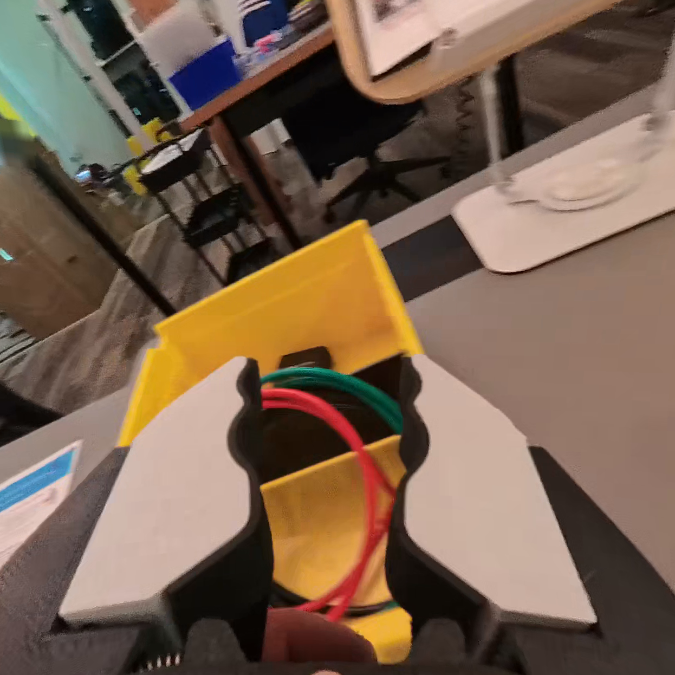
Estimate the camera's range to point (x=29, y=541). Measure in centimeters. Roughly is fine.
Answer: 7 centimeters
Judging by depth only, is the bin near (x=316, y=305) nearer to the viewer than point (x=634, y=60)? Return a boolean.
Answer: true
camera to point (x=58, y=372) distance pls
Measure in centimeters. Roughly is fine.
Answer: 265 centimeters
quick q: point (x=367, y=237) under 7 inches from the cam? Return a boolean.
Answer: false
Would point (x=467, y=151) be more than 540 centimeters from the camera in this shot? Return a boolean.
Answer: false
